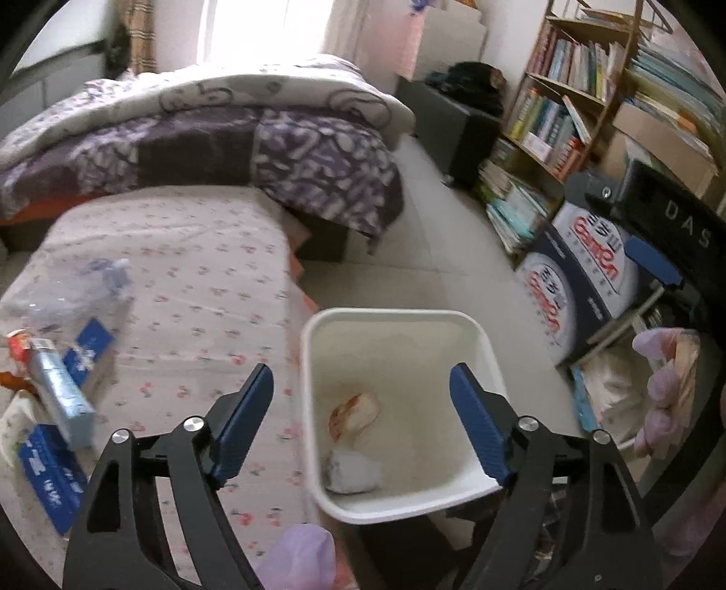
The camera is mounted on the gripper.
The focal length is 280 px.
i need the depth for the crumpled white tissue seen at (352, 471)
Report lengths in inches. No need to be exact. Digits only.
15

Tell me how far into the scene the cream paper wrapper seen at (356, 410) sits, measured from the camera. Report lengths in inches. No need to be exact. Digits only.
18

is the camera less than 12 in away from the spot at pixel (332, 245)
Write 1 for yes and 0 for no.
0

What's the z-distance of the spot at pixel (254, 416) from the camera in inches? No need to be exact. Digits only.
3

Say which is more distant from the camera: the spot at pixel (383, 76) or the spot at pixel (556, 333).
spot at pixel (383, 76)

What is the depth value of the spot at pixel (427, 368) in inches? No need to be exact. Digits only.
16

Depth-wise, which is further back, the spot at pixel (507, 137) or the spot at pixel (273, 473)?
spot at pixel (507, 137)

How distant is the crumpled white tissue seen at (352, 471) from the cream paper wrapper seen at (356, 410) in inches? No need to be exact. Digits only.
4

